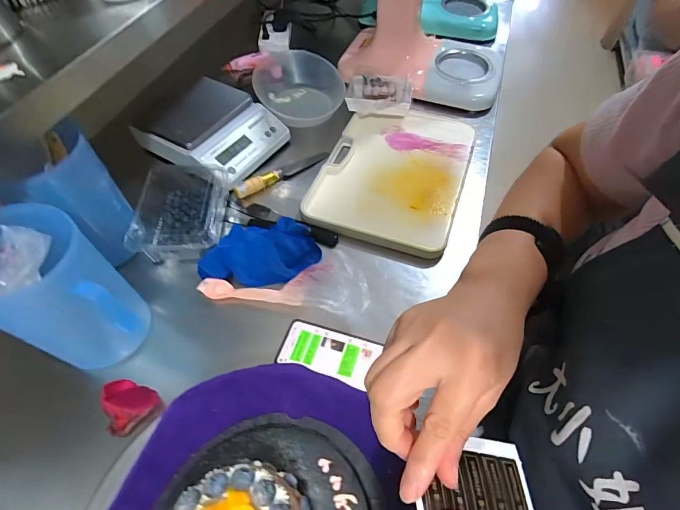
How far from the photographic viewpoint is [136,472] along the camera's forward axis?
376 mm

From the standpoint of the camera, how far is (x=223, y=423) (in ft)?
1.28

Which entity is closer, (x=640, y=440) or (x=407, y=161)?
(x=640, y=440)

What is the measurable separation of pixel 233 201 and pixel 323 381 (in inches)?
17.49

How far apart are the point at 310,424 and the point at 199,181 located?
53.7cm

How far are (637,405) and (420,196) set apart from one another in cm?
54.8

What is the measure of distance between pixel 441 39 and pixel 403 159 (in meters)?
0.50

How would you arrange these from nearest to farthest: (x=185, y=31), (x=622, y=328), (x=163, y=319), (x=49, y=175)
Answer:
(x=622, y=328), (x=49, y=175), (x=163, y=319), (x=185, y=31)

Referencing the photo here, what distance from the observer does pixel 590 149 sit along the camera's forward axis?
29.3cm

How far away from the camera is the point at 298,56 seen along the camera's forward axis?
3.190 feet

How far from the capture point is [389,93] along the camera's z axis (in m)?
0.84

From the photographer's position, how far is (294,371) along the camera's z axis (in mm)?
427

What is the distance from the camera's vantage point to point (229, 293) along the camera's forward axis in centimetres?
61.9

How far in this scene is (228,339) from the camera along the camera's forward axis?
61.7cm

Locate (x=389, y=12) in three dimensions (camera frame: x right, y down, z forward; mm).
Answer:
(120, -571, 899)

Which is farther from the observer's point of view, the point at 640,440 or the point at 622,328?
the point at 622,328

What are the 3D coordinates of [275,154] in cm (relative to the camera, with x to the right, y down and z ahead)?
(-12.8, -20.8, 81.2)

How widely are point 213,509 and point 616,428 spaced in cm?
26.1

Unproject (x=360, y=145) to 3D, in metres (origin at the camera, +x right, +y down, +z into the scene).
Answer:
(0.047, -0.227, 0.799)

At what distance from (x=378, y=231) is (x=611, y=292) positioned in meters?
0.45

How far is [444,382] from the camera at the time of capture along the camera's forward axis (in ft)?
0.67

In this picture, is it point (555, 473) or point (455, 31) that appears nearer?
point (555, 473)

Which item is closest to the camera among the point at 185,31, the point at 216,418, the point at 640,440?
the point at 640,440
